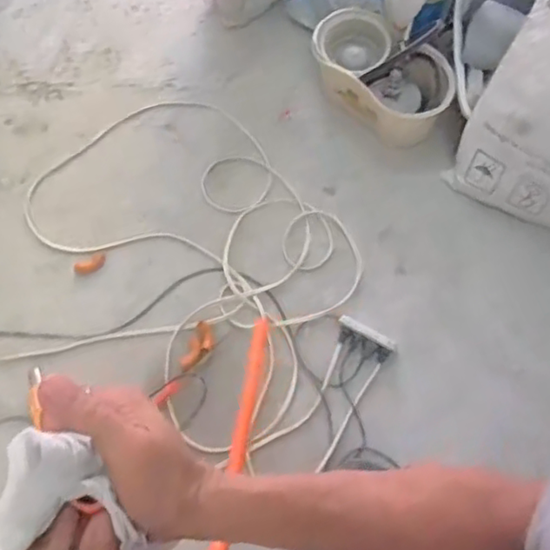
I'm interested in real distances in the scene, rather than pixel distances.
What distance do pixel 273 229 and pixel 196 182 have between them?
29.1cm

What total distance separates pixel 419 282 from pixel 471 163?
380mm

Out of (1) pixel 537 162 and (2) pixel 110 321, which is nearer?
(1) pixel 537 162

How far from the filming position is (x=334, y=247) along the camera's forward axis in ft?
5.627

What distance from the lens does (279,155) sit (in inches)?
76.42

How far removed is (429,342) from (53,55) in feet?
5.415

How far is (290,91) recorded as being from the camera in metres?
2.122

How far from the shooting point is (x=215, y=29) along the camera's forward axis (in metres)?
2.096

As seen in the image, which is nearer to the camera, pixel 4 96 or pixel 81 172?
pixel 81 172

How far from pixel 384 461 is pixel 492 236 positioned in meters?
0.689

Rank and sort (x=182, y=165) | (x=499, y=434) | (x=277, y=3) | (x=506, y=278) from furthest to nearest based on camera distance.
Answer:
(x=277, y=3) > (x=182, y=165) > (x=506, y=278) > (x=499, y=434)

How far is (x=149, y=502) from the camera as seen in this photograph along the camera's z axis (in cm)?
35.4

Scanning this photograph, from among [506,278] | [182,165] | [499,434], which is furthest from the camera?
[182,165]

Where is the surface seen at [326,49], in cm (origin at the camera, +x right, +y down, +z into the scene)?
(15.7, -69.1, 179.0)

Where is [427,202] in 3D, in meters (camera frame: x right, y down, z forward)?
(0.447, -0.213, 1.717)

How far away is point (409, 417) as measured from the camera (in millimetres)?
1516

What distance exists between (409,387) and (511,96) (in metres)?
0.796

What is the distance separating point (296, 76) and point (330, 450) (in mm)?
1307

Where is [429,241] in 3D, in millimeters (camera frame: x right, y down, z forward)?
(443, -95, 1686)

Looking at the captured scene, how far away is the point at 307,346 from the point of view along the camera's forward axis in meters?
1.613

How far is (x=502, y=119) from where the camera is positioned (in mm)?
1544

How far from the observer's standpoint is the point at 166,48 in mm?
2122

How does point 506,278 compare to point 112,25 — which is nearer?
point 506,278
